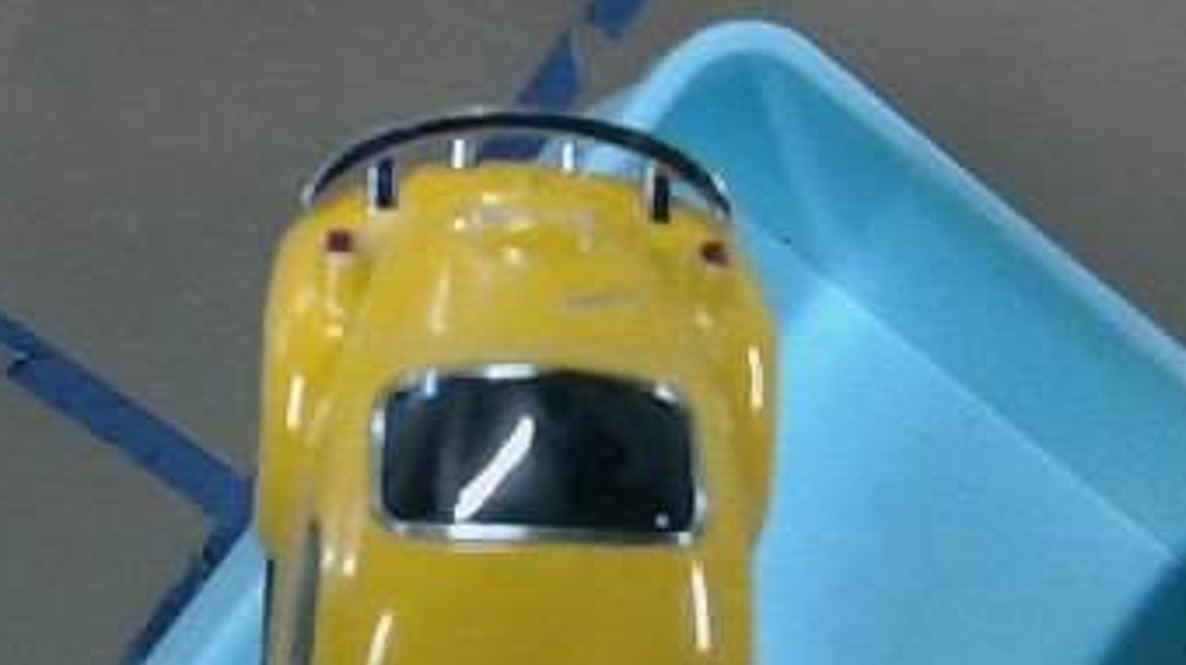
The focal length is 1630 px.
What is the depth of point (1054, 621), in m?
0.34
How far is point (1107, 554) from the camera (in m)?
0.34
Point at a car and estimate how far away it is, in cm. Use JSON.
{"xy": [516, 330], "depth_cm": 14.5}
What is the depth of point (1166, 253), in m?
0.33
